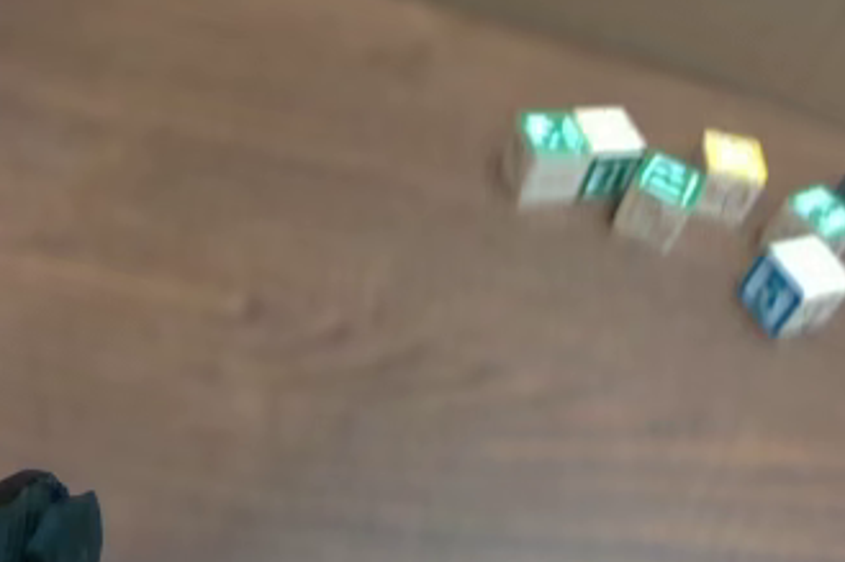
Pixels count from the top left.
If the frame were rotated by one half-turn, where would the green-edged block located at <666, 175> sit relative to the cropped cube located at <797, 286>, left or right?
Right
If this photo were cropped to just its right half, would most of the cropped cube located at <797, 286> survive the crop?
Yes
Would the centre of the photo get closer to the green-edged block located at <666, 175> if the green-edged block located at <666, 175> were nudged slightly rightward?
No
